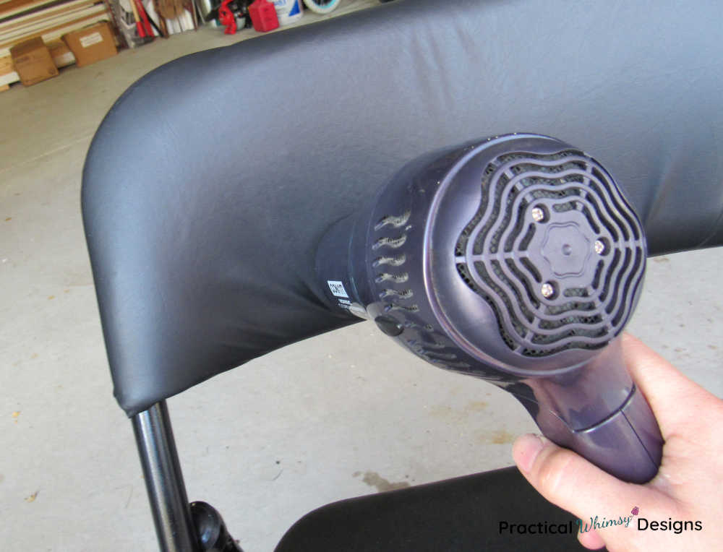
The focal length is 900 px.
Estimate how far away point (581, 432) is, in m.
0.479
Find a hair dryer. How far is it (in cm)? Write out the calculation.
Position in the image: (510, 284)
Opposite edges: (394, 180), (660, 437)
Size in the image = √((660 − 394)² + (437 − 180)²) = 370 px
Physical size ≈ 17.5 cm
Distance = focal length × physical size / size in the image = 900 × 17.5 / 370 = 42.6 cm
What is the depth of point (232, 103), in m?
0.554
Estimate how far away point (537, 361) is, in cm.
42.5
